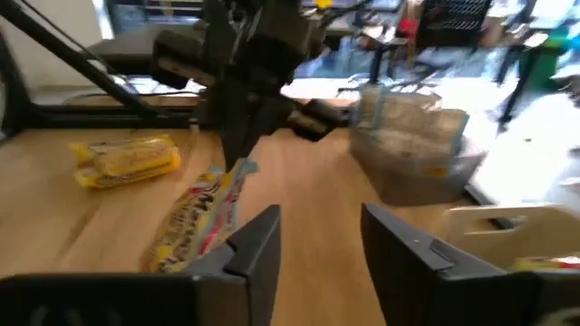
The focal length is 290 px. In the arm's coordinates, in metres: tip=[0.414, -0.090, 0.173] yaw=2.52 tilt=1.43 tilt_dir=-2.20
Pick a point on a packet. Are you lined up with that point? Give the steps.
Packet: at (120, 162)
Spot straight below the gripper: below the image
Offset right in the image ~ -0.246 m
Offset up in the image ~ 0.268 m
Image right, in the arm's axes = (cos(yaw), sin(yaw)) = (cos(2.52), sin(2.52)) = (-0.813, 0.582)
Image up, in the arm's axes = (-sin(yaw), cos(yaw)) = (-0.582, -0.813)
Move = offset right * image right + offset up * image up = -0.246 * (-0.813, 0.582) + 0.268 * (-0.582, -0.813) = (0.044, -0.361) m
Target = tip + move = (0.414, -0.090) + (0.044, -0.361) = (0.458, -0.451) m
Distance to move = sqrt(0.044**2 + (-0.361)**2) = 0.364 m
Lined up (within 0.02 m)? 0.364 >= 0.02, so no
